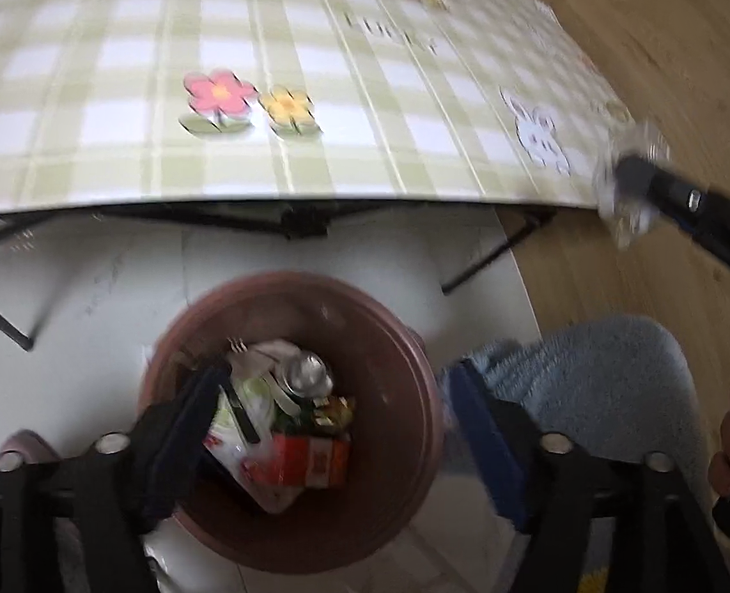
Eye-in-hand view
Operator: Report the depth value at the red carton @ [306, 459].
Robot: It's about 0.389 m away.
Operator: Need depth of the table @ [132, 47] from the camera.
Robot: The camera is 0.175 m from the table @ [132, 47].
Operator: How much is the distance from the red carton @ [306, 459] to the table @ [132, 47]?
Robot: Close to 0.399 m.
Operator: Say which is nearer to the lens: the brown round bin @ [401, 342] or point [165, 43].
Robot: It's point [165, 43].
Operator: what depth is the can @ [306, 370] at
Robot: Looks like 0.431 m.
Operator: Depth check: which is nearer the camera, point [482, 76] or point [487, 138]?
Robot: Looks like point [487, 138].
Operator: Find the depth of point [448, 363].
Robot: Looks like 0.794 m.
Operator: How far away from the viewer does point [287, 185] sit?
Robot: Its depth is about 0.186 m.
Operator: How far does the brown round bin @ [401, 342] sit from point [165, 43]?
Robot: My estimate is 0.314 m.
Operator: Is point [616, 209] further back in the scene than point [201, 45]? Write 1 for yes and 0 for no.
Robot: 0
